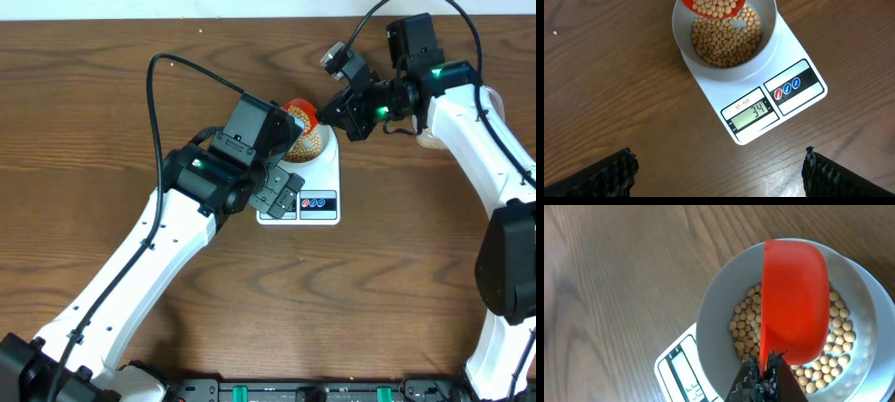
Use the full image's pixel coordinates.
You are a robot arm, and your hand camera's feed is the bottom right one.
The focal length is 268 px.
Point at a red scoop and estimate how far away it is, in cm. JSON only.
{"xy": [796, 300], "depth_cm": 11.6}
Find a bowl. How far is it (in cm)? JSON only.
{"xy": [713, 317], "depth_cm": 20.4}
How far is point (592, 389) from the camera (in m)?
0.32
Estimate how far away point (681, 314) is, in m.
0.30
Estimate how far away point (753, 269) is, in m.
0.21
